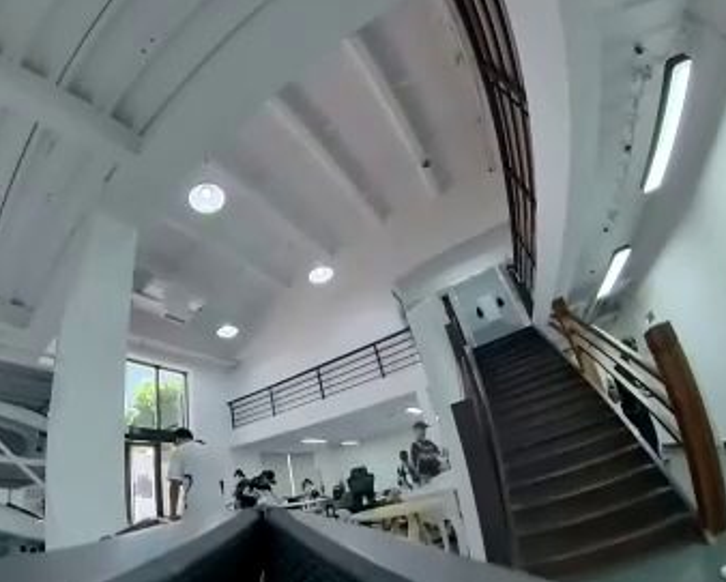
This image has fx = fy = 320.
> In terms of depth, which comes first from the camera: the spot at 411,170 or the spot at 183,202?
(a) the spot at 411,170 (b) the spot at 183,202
b
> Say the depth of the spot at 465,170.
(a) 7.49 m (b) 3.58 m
a
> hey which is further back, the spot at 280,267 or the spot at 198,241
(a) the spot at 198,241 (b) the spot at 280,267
b
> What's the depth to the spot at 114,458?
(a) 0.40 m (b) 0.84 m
b
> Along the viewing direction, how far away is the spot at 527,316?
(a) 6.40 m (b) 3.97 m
a
